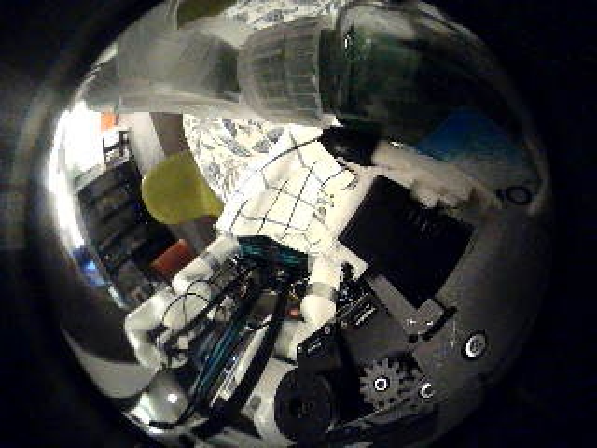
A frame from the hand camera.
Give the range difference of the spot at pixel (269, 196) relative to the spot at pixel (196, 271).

About -9.1 inches

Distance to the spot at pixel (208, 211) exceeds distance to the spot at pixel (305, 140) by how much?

About 32.2 inches

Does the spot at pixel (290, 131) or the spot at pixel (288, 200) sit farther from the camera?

The spot at pixel (288, 200)

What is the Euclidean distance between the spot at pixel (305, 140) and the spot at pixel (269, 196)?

About 3.6 inches

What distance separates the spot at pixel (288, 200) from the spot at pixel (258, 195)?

About 3.0 inches

